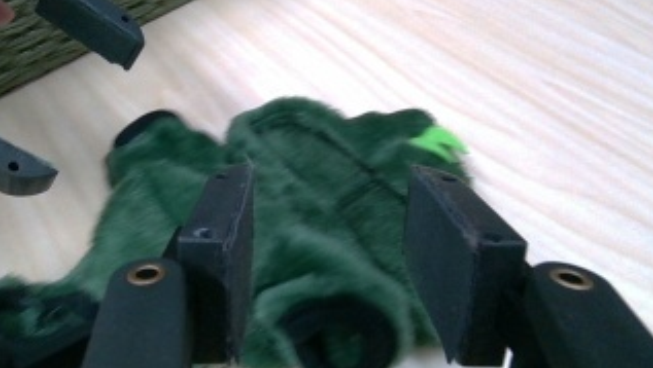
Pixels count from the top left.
Operator: Estimate the distance from the camera to the spot at pixel (x=612, y=260).
Robot: Looking through the camera, the spot at pixel (x=612, y=260) is about 8.6 in away.
Operator: Tell me if the spot at pixel (x=443, y=231) is farther away than the spot at pixel (x=470, y=95). True or false?
Robot: False.
Operator: which is deeper the spot at pixel (x=15, y=167) or the spot at pixel (x=167, y=163)
Robot: Comparing the spot at pixel (x=15, y=167) with the spot at pixel (x=167, y=163), the object at greater depth is the spot at pixel (x=167, y=163).
Operator: whats closer to the camera the spot at pixel (x=513, y=270) or the spot at pixel (x=266, y=25)
Robot: From the camera's viewpoint, the closer of the spot at pixel (x=513, y=270) and the spot at pixel (x=266, y=25) is the spot at pixel (x=513, y=270).
Operator: distance from the spot at pixel (x=612, y=260) to the spot at pixel (x=513, y=270)?
Robot: The actual distance between the spot at pixel (x=612, y=260) and the spot at pixel (x=513, y=270) is close to 6.9 in.
